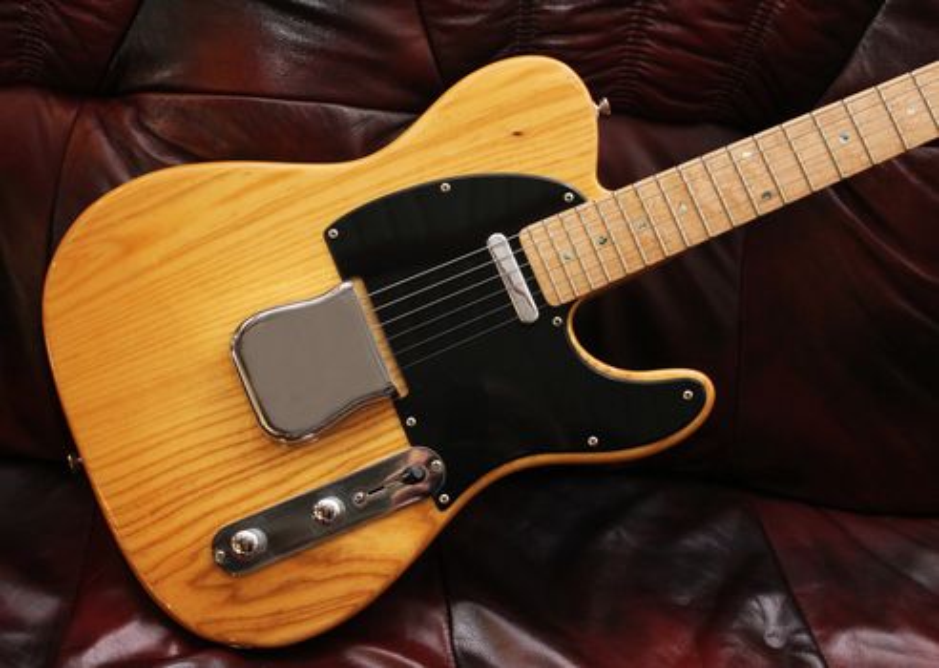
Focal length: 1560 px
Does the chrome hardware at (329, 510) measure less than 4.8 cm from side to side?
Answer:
Yes
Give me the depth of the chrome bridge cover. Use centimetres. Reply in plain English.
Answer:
Around 99.5 cm.
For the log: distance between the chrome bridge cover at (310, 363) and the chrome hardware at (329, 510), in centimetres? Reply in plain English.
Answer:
About 9.4 cm.
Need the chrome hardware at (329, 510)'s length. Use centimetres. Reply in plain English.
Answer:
Looks like 15.8 cm.
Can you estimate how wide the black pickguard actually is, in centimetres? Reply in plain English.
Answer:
Roughly 21.6 cm.
